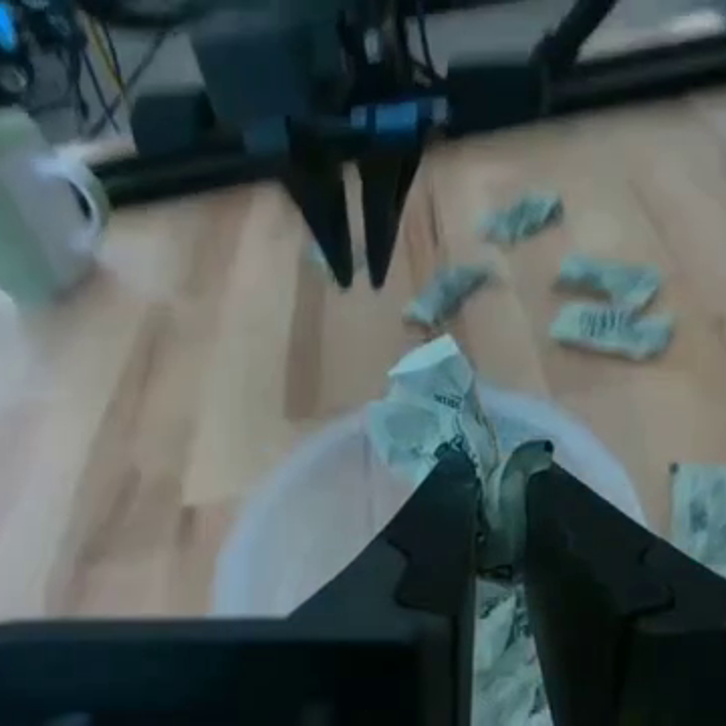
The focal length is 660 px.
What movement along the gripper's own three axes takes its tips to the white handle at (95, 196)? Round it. Left by 23 centimeters; up by 2 centimeters; forward by 34 centimeters
